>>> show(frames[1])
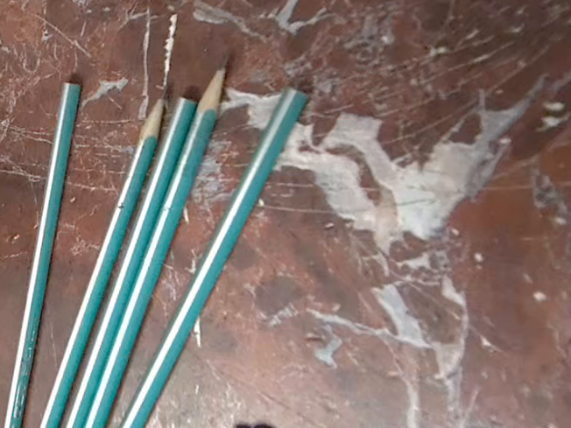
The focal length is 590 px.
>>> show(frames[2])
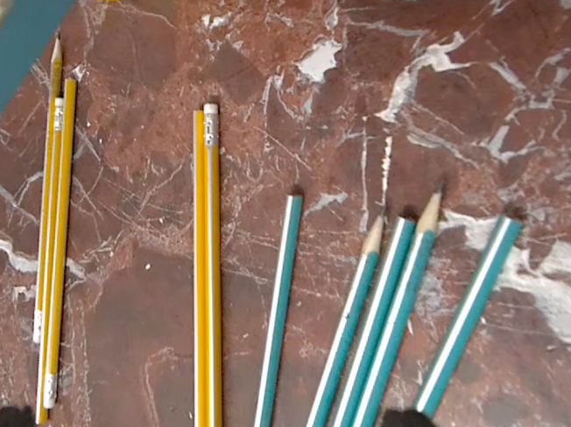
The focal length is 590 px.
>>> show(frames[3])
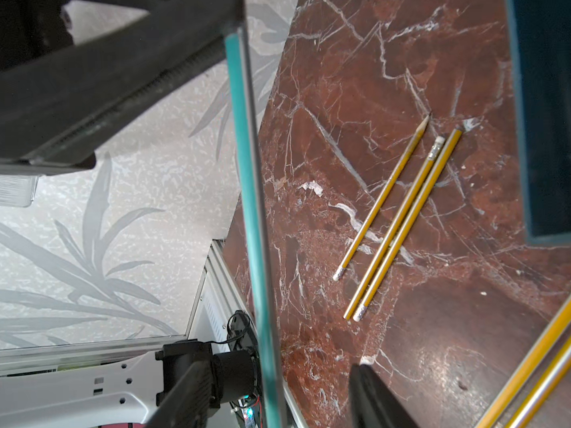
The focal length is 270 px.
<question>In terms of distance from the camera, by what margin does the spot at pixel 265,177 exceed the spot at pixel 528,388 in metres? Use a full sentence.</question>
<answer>Subtracting the depth of the spot at pixel 528,388 from that of the spot at pixel 265,177 gives 0.317 m.</answer>
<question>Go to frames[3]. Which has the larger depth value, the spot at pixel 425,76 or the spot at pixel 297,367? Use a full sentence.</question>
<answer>When the spot at pixel 425,76 and the spot at pixel 297,367 are compared by camera distance, the farther is the spot at pixel 297,367.</answer>
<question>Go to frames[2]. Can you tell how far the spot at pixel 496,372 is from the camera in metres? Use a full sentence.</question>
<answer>In camera coordinates, the spot at pixel 496,372 has a depth of 0.229 m.</answer>
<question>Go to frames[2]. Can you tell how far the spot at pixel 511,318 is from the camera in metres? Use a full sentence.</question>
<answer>The spot at pixel 511,318 has a depth from the camera of 0.224 m.</answer>
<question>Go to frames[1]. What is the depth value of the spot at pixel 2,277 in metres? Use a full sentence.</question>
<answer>The spot at pixel 2,277 has a depth from the camera of 0.241 m.</answer>
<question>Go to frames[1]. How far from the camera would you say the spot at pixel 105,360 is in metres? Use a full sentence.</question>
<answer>Along the camera's viewing axis, the spot at pixel 105,360 is 0.224 m out.</answer>
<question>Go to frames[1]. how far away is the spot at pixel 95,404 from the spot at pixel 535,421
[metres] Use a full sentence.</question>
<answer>The distance separating the spot at pixel 535,421 and the spot at pixel 95,404 is roughly 0.132 m.</answer>
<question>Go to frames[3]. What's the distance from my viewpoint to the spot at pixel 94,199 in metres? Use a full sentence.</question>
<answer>The photo places the spot at pixel 94,199 at a depth of 0.514 m.</answer>
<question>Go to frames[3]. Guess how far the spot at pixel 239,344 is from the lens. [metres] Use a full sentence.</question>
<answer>Measured from the camera, the spot at pixel 239,344 is 0.460 m away.</answer>
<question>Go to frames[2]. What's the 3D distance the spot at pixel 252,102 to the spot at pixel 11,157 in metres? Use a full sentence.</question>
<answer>The spot at pixel 11,157 lies at a distance from the spot at pixel 252,102 of about 0.214 m.</answer>
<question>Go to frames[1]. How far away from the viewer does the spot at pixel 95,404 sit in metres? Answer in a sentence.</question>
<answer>The distance from the camera to the spot at pixel 95,404 comes out to 0.225 m.</answer>
